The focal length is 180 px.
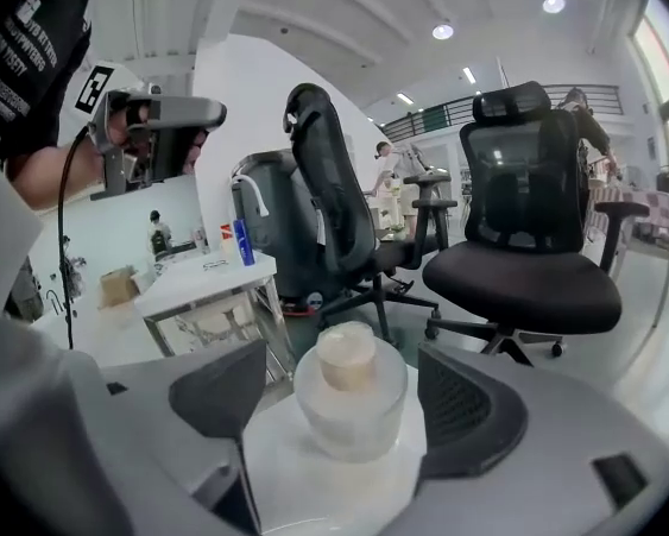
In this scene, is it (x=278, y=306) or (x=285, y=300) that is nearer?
(x=278, y=306)

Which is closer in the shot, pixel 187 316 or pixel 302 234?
pixel 187 316

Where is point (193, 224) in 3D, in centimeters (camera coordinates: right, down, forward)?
(-140.7, -41.9, 148.3)

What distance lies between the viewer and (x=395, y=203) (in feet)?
10.144

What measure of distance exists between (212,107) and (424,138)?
20.858 ft

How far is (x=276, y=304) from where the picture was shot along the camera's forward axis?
2.265 ft

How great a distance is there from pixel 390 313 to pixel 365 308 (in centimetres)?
17.0

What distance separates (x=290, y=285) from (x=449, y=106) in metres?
6.465

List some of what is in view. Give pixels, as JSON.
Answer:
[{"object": "bottle", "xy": [349, 401]}]

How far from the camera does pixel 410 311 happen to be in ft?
3.401

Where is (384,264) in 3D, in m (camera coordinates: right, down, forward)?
(0.195, -0.013, 0.687)

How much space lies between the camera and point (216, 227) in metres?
1.154

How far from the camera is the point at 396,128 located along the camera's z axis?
4925mm

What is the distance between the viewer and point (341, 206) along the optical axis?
67.2cm

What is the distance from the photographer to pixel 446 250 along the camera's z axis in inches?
22.03

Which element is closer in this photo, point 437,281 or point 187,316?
point 437,281

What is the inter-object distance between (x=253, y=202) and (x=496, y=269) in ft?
4.141

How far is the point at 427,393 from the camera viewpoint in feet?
0.243
